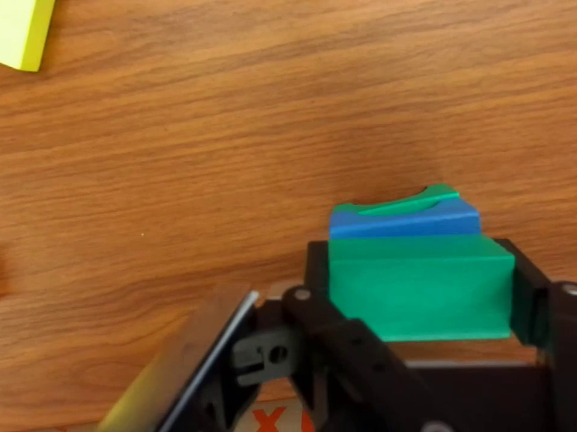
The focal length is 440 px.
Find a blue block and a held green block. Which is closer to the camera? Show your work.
Blue block: pixel (403, 225), depth: about 18.0 cm
Held green block: pixel (424, 297), depth: about 14.4 cm
Depths: 14.4 < 18.0
Closer to the camera: held green block
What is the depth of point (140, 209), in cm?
23.6
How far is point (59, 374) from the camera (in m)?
0.260
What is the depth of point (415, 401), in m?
0.075
